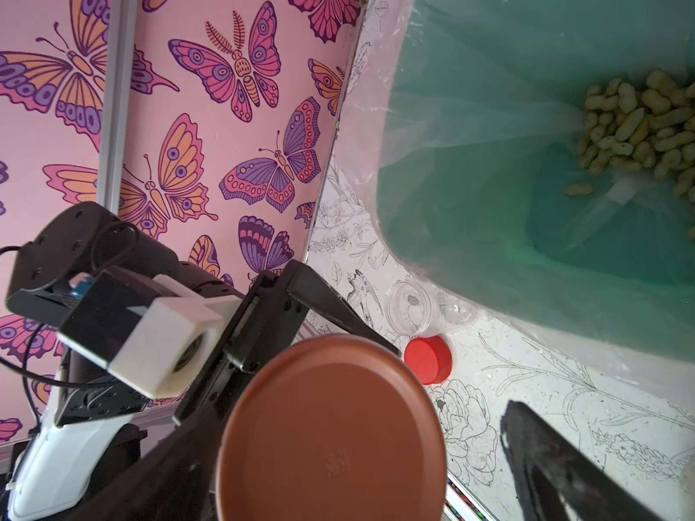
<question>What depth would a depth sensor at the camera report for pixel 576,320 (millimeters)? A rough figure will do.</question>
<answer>Pixel 576,320 sits about 124 mm away.</answer>
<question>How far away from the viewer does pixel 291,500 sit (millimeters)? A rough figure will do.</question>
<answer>Depth: 100 mm.</answer>
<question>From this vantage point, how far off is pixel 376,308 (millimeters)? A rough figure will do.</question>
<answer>Its depth is about 560 mm.</answer>
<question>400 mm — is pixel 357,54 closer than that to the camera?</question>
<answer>no</answer>
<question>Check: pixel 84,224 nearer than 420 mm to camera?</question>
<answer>yes</answer>
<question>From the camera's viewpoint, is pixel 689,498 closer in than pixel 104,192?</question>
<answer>yes</answer>
